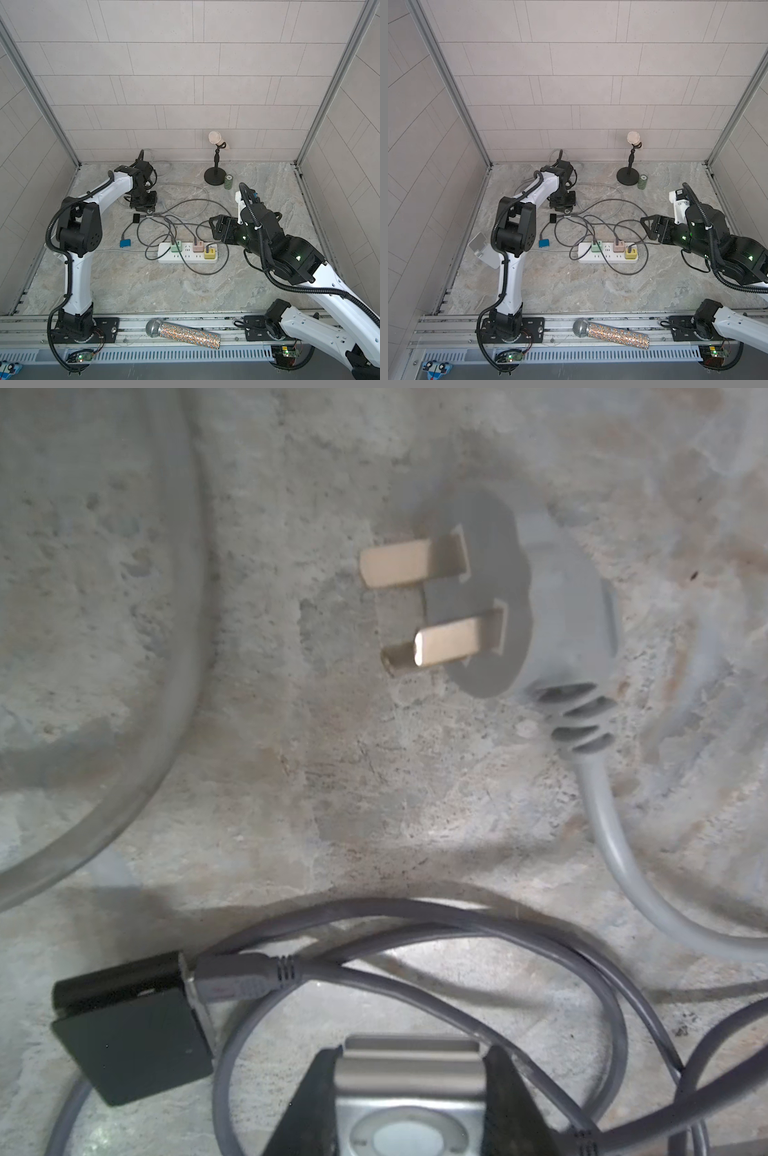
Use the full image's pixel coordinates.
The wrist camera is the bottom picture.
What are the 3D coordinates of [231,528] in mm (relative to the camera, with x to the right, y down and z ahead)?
(-30, -44, 96)

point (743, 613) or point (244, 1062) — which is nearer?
point (743, 613)

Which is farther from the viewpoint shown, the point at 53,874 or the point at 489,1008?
the point at 489,1008

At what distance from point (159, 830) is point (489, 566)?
0.09 m

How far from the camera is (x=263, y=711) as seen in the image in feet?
0.35

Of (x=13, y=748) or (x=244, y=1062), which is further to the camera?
(x=244, y=1062)

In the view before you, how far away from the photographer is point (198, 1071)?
0.12 meters

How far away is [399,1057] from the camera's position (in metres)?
0.08

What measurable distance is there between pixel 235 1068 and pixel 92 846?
0.274 feet

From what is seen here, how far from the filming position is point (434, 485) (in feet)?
0.32

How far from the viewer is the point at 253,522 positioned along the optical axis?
0.10m

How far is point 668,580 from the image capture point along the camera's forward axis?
0.11 meters

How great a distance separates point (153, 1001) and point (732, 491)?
0.563 feet

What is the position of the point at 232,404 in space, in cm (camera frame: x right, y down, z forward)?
(-2.7, -6.2, 9.0)

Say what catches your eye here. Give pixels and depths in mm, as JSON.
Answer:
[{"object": "round control wheel", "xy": [409, 1145], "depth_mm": 74}, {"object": "flat black square gadget", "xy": [129, 1029], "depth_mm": 110}]

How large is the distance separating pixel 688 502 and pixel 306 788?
106 mm

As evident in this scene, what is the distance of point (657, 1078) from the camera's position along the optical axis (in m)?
0.16

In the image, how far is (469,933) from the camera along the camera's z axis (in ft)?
0.42
